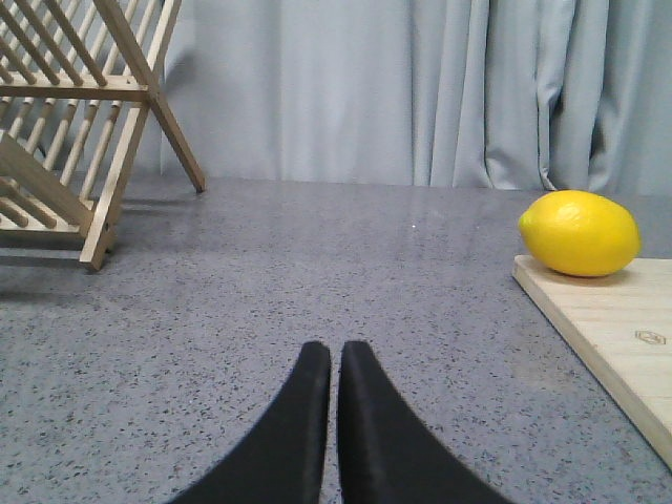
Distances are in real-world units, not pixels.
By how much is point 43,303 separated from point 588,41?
2.256 feet

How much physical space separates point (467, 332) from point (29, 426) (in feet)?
0.853

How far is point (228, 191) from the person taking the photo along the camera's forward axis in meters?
0.702

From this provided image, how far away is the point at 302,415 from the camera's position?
83 millimetres

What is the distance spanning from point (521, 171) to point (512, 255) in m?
0.298

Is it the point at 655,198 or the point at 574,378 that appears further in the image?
the point at 655,198

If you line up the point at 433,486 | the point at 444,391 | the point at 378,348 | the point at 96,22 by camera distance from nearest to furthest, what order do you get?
the point at 433,486 < the point at 444,391 < the point at 378,348 < the point at 96,22

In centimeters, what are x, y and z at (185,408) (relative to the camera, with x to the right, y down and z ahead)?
(-7.9, 9.3, 27.1)

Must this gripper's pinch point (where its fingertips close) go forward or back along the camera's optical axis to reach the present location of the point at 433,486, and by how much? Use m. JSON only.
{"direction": "back", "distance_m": 0.051}

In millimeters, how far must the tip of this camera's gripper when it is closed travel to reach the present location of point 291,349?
217

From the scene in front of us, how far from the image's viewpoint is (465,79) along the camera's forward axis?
0.707 meters

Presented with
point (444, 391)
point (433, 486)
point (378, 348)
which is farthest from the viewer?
point (378, 348)

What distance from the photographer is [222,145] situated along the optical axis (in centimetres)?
76.3

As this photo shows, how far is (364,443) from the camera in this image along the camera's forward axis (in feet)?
0.255

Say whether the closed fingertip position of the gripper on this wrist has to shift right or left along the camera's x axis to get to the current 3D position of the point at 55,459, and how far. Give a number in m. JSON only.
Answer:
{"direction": "left", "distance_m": 0.126}

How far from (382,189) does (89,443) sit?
54.7 centimetres

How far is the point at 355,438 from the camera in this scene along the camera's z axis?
0.288 feet

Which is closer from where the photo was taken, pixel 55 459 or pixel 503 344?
pixel 55 459

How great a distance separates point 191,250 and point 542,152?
0.509m

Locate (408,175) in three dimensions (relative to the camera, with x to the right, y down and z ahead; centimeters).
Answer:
(10.8, -8.2, 77.3)

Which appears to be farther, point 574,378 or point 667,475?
point 574,378

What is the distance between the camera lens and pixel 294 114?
2.500 feet

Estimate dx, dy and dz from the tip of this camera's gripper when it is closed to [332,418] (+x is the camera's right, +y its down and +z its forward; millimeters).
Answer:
(-2, 62, 148)

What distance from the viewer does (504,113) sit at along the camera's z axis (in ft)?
2.395

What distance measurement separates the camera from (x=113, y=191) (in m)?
0.456

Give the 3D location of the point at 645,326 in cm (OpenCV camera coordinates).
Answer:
(19.6, 6.0, 33.3)

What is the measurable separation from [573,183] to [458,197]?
19.0 centimetres
